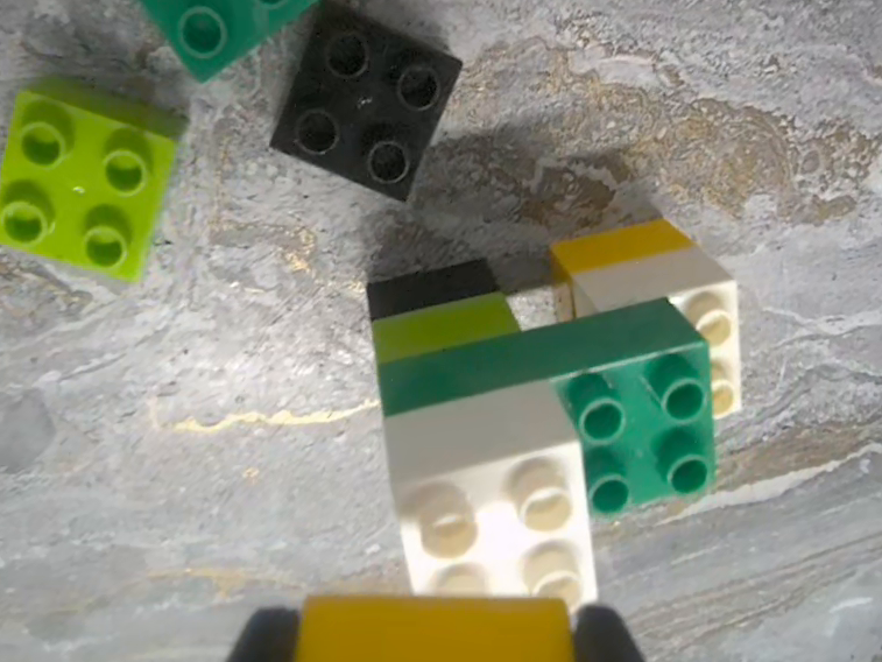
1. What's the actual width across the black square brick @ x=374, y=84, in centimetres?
3.1 cm
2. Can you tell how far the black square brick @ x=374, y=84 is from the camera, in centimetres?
16.6 cm
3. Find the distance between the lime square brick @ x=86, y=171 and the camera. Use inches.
6.4 in
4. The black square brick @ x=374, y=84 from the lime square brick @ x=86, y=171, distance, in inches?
2.4 in
